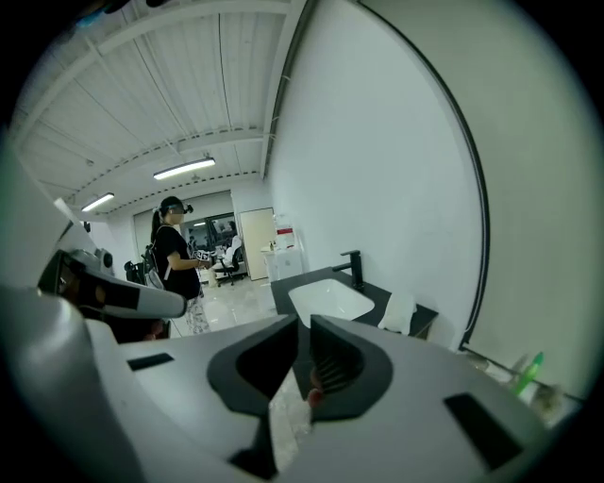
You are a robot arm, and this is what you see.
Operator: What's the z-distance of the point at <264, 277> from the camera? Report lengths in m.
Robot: approximately 3.442 meters
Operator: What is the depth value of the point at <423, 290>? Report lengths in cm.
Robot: approximately 40.4 centimeters
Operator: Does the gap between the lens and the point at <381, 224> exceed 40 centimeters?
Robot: yes
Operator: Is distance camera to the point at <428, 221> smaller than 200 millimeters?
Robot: no
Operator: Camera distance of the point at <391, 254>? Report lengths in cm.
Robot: approximately 53.0 centimeters
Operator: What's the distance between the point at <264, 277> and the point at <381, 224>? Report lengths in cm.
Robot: approximately 330.0 centimeters
